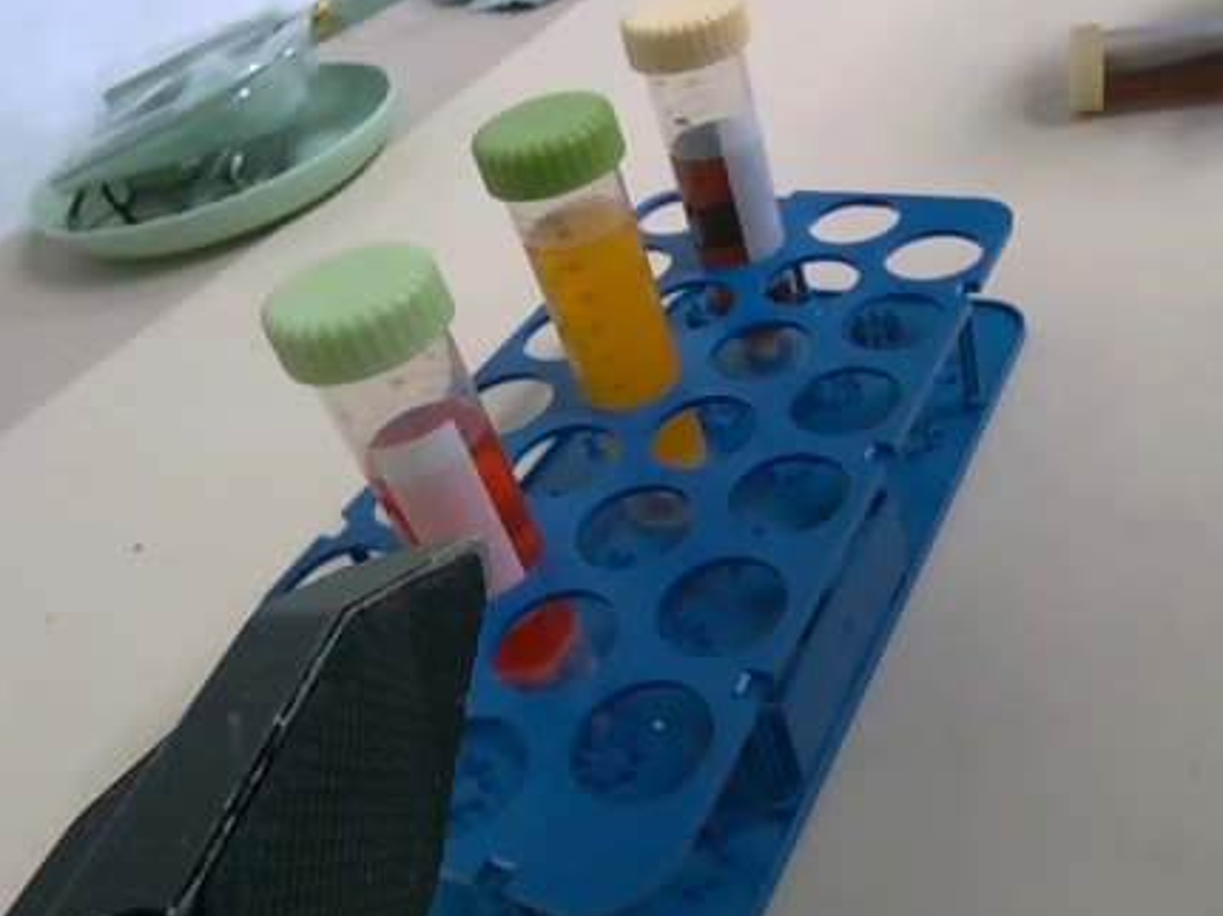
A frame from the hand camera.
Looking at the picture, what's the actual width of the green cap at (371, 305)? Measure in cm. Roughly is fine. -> 3
